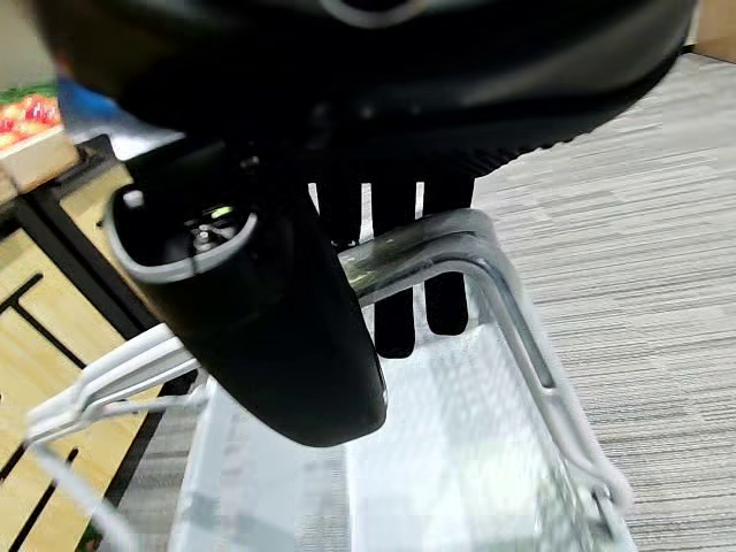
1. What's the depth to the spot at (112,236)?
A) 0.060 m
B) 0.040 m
A
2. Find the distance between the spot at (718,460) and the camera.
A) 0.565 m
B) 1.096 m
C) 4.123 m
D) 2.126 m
A
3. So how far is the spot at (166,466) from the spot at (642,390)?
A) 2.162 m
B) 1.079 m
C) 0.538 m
B
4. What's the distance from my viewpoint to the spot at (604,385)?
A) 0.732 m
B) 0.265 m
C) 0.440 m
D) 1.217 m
A
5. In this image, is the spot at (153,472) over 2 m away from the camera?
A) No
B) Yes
A
